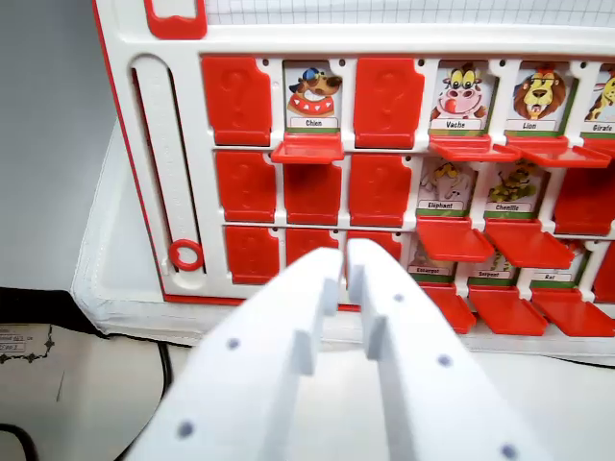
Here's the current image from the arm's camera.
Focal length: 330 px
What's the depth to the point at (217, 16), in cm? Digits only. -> 13.2
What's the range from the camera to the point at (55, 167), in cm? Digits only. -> 19.0
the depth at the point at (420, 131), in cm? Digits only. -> 14.3
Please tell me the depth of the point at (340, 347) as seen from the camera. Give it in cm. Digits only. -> 19.5
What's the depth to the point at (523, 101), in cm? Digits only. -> 14.0
